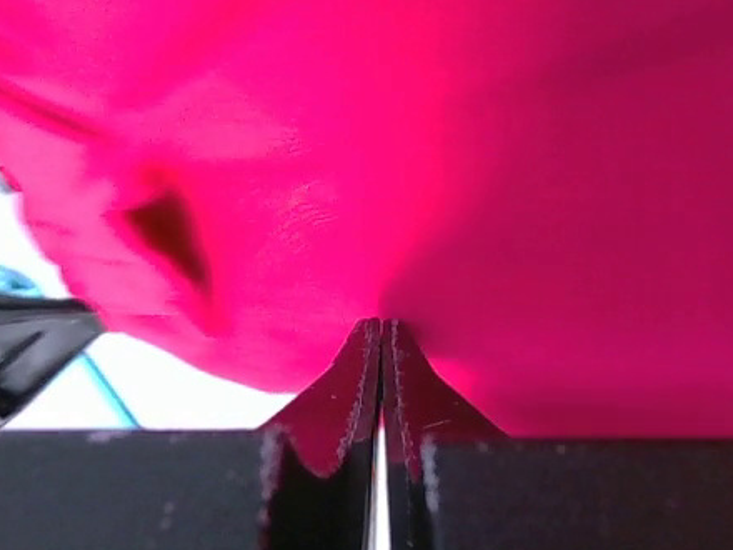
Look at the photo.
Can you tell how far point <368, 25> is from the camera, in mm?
123 millimetres.
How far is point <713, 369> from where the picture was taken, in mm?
118 millimetres.
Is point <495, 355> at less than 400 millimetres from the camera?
Yes.
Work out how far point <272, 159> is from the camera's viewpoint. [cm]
16.0 centimetres.
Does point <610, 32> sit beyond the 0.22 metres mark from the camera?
No.
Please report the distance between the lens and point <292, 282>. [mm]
180 millimetres.
